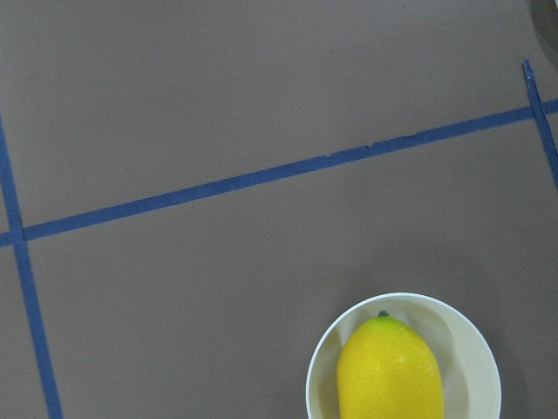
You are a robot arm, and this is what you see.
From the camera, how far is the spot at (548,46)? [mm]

~316 millimeters

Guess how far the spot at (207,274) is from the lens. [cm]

~29.5 centimeters

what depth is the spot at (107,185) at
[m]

~0.300 meters

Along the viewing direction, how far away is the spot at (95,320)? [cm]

~29.1 centimeters

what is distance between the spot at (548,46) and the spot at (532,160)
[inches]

~3.6 inches

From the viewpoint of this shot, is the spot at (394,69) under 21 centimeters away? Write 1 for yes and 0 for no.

0

